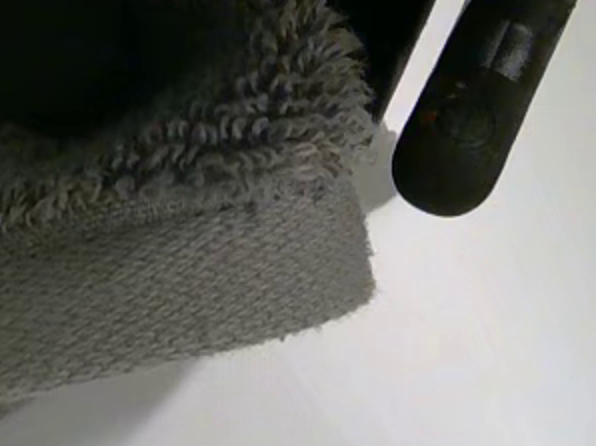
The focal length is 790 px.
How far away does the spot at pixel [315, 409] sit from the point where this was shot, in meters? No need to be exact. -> 0.21
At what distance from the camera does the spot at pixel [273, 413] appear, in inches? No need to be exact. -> 8
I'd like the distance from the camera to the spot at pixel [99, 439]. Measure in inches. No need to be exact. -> 6
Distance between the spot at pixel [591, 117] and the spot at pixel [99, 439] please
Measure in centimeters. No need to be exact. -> 39
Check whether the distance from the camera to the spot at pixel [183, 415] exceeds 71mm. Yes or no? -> Yes
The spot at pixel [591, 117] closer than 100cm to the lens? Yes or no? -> Yes
